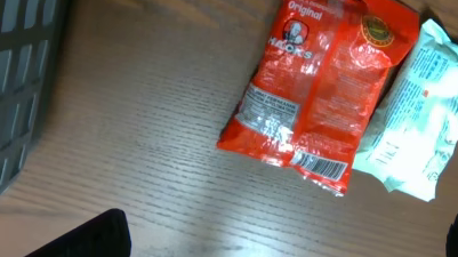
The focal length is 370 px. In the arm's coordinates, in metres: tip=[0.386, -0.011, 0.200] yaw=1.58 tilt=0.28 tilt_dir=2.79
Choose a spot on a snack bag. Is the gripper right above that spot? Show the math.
Snack bag: pixel (345, 30)
Going straight down, the gripper lands at: (259, 99)
Offset right in the image ≈ 0.060 m
Offset up in the image ≈ 0.050 m
Image right, in the arm's axes = (cos(yaw), sin(yaw)) = (cos(1.58), sin(1.58)) = (-0.009, 1.000)
Image up, in the arm's axes = (-sin(yaw), cos(yaw)) = (-1.000, -0.009)
Move = offset right × image right + offset up × image up = 0.060 × (-0.009, 1.000) + 0.050 × (-1.000, -0.009) = (-0.051, 0.060) m
Goal = tip + move = (0.386, -0.011) + (-0.051, 0.060) = (0.335, 0.049) m
Distance to move = √((-0.051)² + 0.060²) = 0.079 m
Lined up (within 0.02 m)? 0.079 ≥ 0.02, so no
